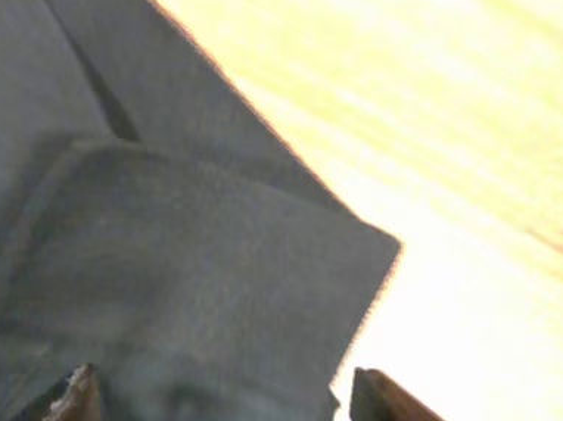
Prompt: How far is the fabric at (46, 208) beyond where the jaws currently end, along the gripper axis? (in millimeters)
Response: Along where the gripper points, the separation between its tips and the fabric at (46, 208) is 78 mm.

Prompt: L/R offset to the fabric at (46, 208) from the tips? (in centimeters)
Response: Relative to the jaws, the side-to-side position of the fabric at (46, 208) is 6.6 cm to the left.

